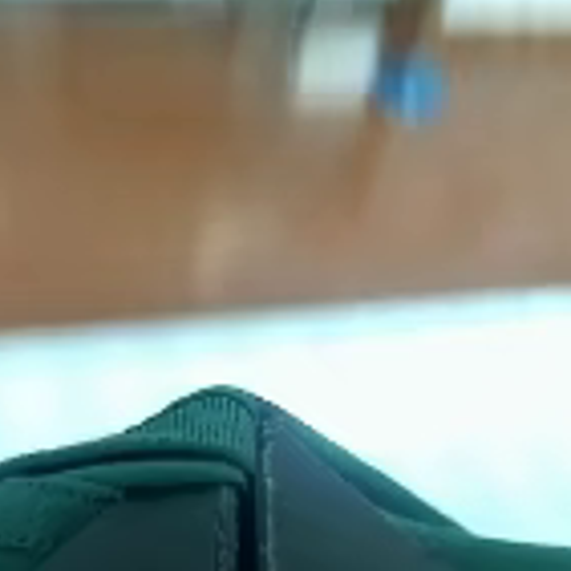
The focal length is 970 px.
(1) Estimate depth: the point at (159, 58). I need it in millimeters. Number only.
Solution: 1217
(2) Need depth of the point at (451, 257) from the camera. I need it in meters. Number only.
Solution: 1.019
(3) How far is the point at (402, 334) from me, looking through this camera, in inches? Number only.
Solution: 36.4
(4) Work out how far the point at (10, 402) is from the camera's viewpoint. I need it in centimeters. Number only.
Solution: 78.7
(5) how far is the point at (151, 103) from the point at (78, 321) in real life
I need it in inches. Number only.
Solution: 14.5
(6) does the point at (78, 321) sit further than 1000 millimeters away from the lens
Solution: No.
